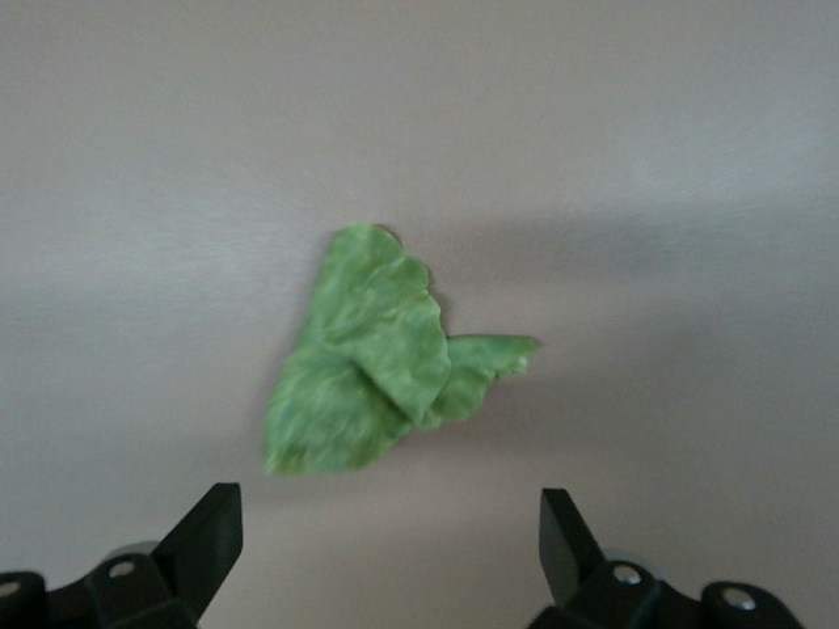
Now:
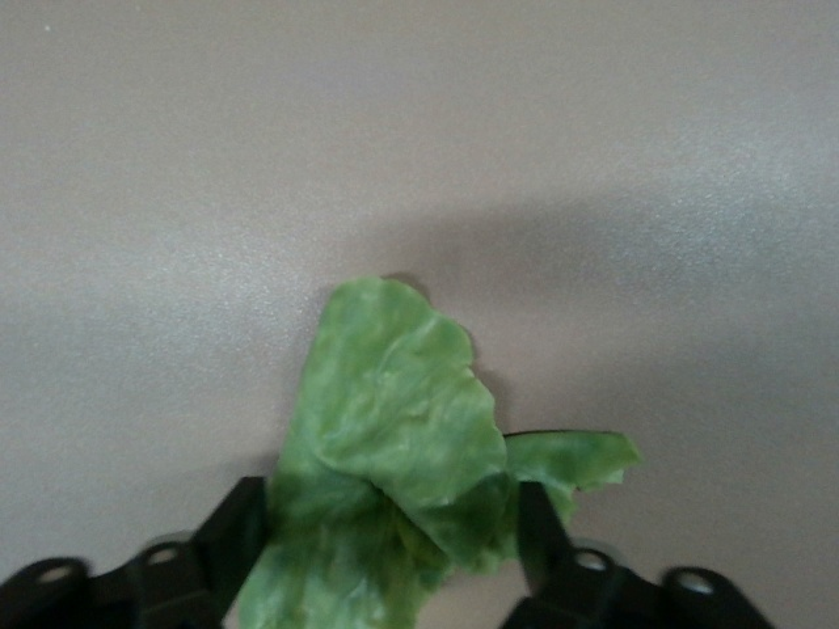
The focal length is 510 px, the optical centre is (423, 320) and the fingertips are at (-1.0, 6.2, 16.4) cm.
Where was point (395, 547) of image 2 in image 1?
[370, 401]
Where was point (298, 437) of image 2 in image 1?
[308, 327]
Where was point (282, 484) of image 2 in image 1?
[294, 361]
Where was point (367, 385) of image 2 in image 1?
[356, 297]
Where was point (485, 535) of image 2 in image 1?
[430, 400]
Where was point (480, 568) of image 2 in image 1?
[426, 422]
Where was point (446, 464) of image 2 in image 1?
[406, 350]
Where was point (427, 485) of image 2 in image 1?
[392, 363]
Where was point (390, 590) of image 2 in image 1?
[362, 433]
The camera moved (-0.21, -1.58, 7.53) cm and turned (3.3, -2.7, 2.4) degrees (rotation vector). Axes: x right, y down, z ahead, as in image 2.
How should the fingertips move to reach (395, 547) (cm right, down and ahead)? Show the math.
Same point in image 1: (370, 401)
Lens distortion: small
Corrected for the turn = (370, 401) rotated by (-3.3, 2.7, -2.4) degrees = (398, 433)
Shift in y = 433 - 547 = -114 px
Pixels from centre = 433 - 320 = 113 px
Depth = (focal length * move down - pixels from centre * move ahead) / shift = (510 * (-1.58) - 113 * 7.53) / (-114) = (-805.8 - 850.89) / (-114) = -1656.69 / (-114) = 14.5 cm
Right of the camera = (x - centre x) * depth / focal length = (395 - 423) * 14.5 / 510 = -0.8 cm
Down from the camera = (y - centre y) * depth / focal length = (547 - 320) * 14.5 / 510 = 6.5 cm
Offset = (right, down, depth) - fingertips = (-0.8, 6.5, 14.5) - (-1.0, 6.2, 16.4) = (0.2, 0.3, -1.9) cm
If I closed now, would that point be between the fingertips? yes
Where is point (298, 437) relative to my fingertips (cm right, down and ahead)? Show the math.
Same point in image 1: (308, 327)
Lens distortion: small
Corrected for the turn = (308, 327) rotated by (-3.3, 2.7, -2.4) degrees = (334, 361)
Shift in y = 361 - 437 = -76 px
Pixels from centre = 361 - 320 = 41 px
Depth = (focal length * move down - pixels from centre * move ahead) / shift = (510 * (-1.58) - 41 * 7.53) / (-76) = (-805.8 - 308.73) / (-76) = -1114.53 / (-76) = 14.7 cm
Right of the camera = (x - centre x) * depth / focal length = (298 - 423) * 14.7 / 510 = -3.6 cm
Down from the camera = (y - centre y) * depth / focal length = (437 - 320) * 14.7 / 510 = 3.4 cm
Offset = (right, down, depth) - fingertips = (-3.6, 3.4, 14.7) - (-1.0, 6.2, 16.4) = (-2.6, -2.8, -1.7) cm
If I closed now, would that point be between the fingertips? no
